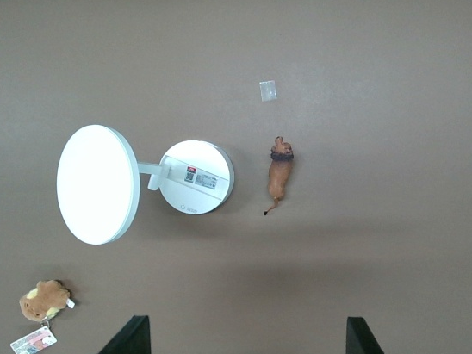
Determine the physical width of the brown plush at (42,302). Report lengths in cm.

7.7

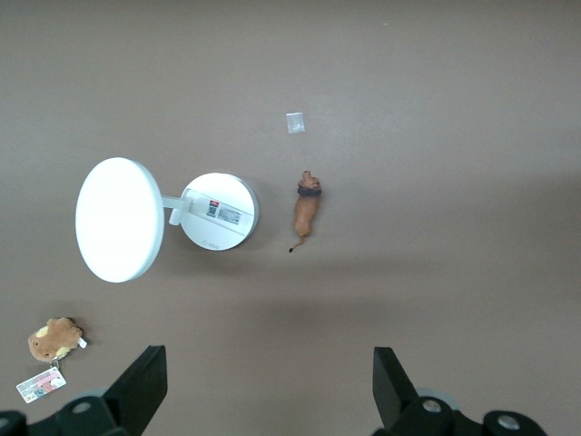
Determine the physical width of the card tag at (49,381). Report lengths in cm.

3.9

